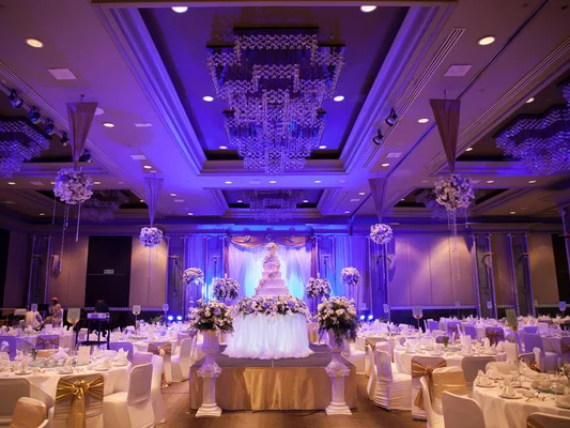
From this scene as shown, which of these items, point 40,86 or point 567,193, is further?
point 567,193

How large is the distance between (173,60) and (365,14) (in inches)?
110

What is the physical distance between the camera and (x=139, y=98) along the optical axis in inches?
261

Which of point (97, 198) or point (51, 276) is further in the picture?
point (51, 276)

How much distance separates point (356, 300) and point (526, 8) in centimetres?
1274

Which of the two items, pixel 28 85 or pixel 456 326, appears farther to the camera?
pixel 456 326

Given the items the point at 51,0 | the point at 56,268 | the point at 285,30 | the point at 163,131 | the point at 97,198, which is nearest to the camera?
the point at 51,0

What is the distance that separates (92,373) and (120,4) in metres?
3.75

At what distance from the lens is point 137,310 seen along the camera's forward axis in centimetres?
990

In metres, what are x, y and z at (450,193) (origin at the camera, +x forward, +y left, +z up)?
(6.97, -2.58, 0.33)

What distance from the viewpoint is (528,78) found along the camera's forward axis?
20.4ft

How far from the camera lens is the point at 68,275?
1657 centimetres

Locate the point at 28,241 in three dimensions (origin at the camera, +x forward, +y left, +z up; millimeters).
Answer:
(16546, 9661, -1025)

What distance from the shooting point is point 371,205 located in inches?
577

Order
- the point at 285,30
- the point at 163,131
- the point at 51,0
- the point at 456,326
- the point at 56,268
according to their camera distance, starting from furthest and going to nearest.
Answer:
the point at 56,268 → the point at 456,326 → the point at 163,131 → the point at 285,30 → the point at 51,0

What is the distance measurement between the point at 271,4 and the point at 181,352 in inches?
265

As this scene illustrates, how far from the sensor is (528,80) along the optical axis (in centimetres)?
627

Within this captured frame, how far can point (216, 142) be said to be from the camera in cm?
997

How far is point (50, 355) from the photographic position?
18.2 feet

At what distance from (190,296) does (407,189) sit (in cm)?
852

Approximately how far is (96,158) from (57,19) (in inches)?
202

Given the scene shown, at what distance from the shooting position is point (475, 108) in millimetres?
7174

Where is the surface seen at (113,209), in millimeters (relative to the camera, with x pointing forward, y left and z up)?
(14113, 5475, 155)
